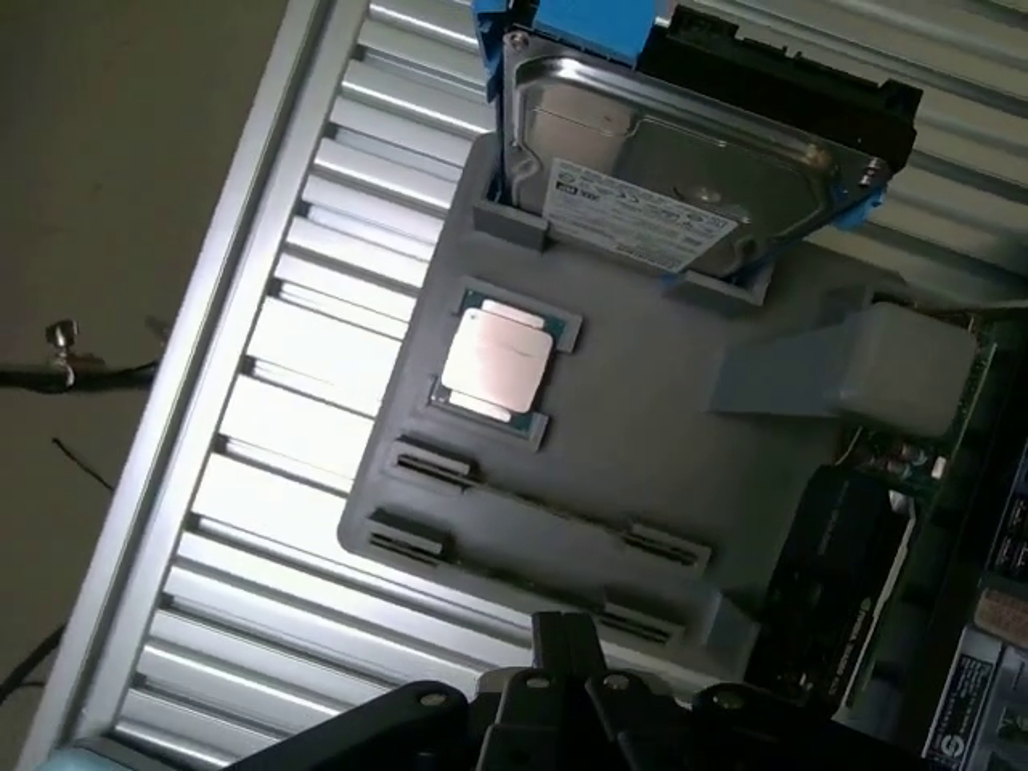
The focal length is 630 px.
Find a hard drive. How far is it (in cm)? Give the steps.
Pixel: (704, 156)
Edges: (503, 81), (861, 205)
Apparent size = √((861 − 503)² + (205 − 81)²) = 379 px
True size ≈ 10.2 cm
Depth = focal length × true size ÷ apparent size = 630 × 10.2 ÷ 379 = 17.0 cm
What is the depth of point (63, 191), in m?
1.194
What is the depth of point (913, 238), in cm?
30.3
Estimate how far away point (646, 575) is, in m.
0.292
